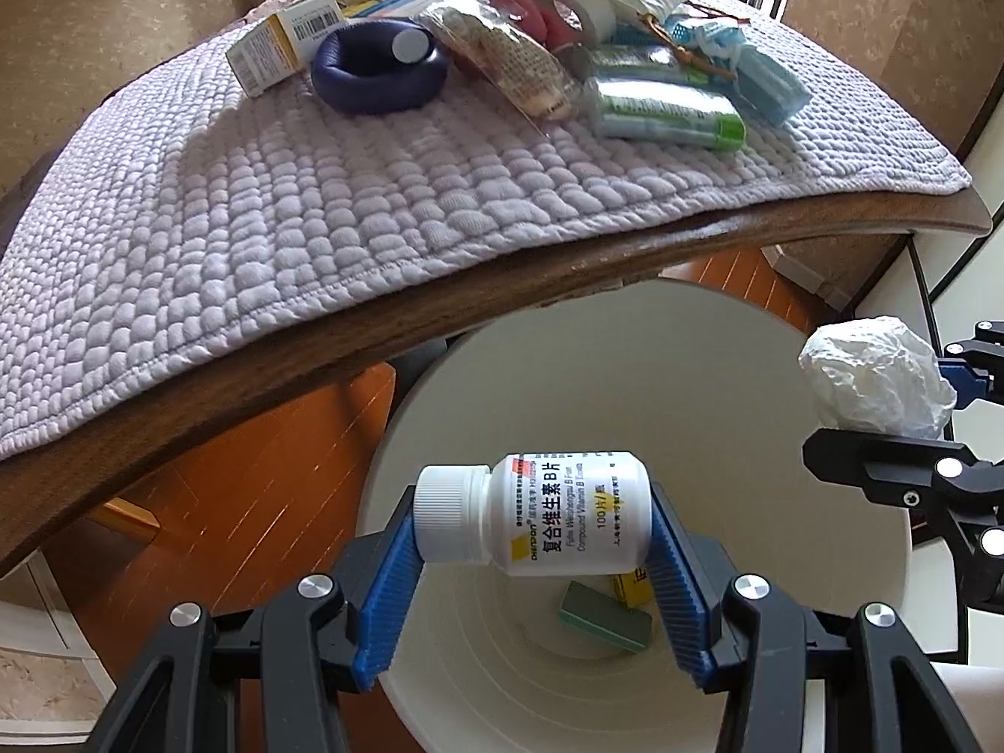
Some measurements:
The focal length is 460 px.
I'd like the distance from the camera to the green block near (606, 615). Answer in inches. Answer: I'd estimate 14.9 inches.
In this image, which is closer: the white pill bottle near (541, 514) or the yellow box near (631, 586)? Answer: The white pill bottle is in front.
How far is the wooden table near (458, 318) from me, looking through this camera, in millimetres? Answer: Looks like 126 millimetres.
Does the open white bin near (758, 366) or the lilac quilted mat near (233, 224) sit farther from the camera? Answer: The open white bin.
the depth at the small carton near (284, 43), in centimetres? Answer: Estimated at 14.5 centimetres.
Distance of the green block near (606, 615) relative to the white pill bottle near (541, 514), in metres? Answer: It's about 0.342 metres.
